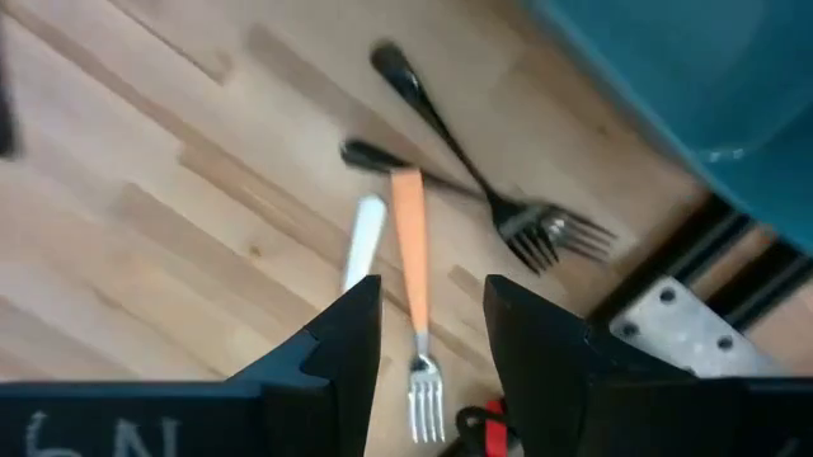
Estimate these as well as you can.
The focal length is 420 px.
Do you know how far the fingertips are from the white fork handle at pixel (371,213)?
6.3 in
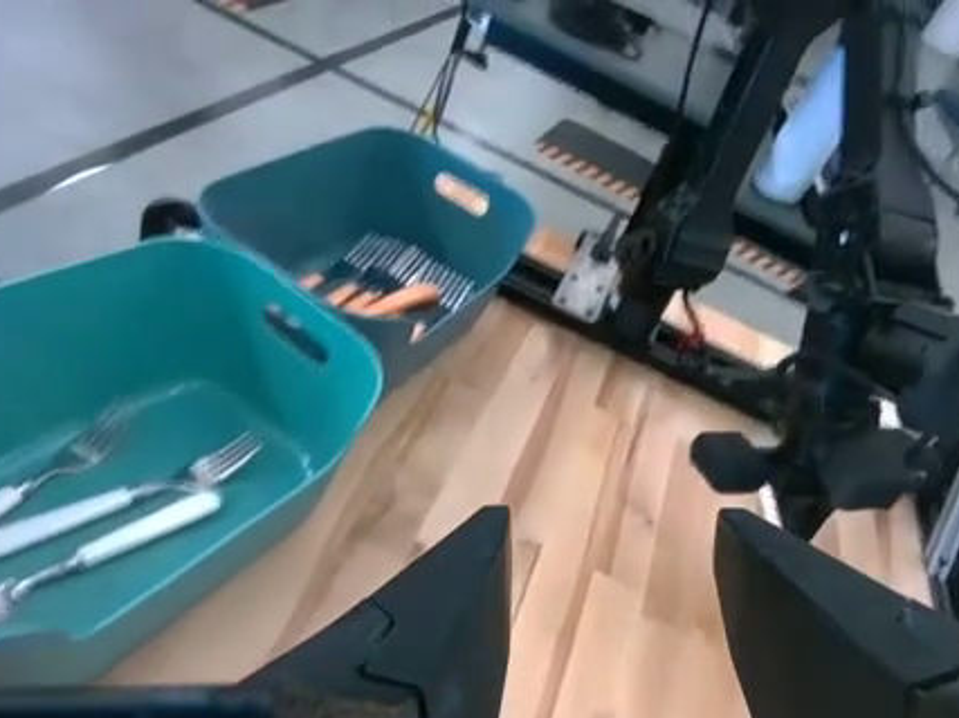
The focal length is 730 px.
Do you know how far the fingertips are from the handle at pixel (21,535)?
17.4 in
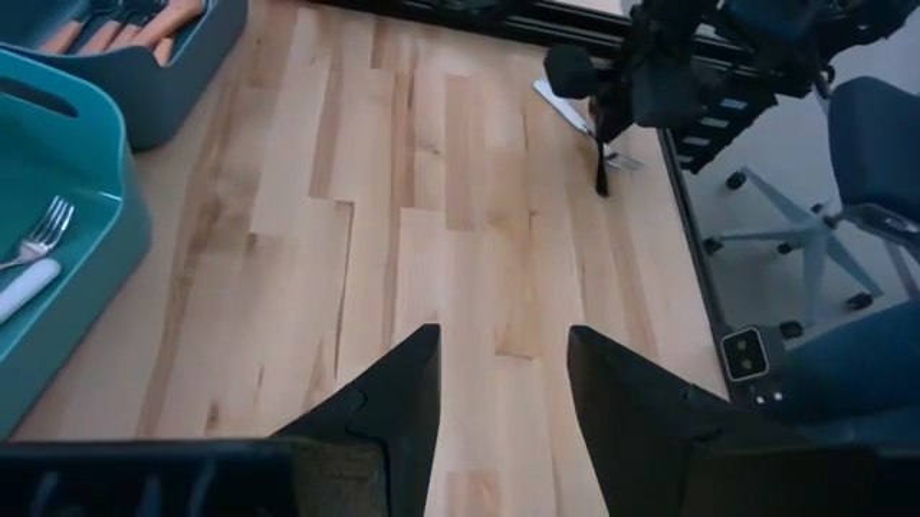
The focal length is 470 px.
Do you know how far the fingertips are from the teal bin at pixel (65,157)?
17.0 in
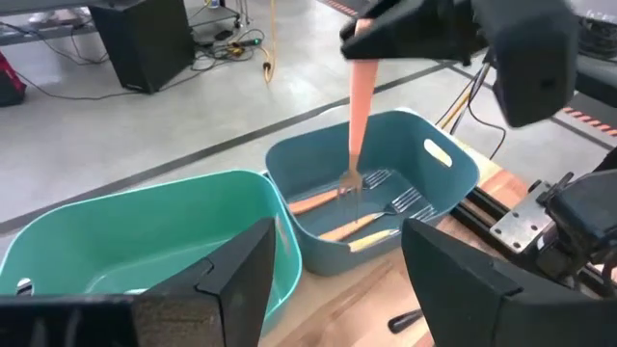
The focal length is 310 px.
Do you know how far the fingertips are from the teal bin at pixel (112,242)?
15.5 in
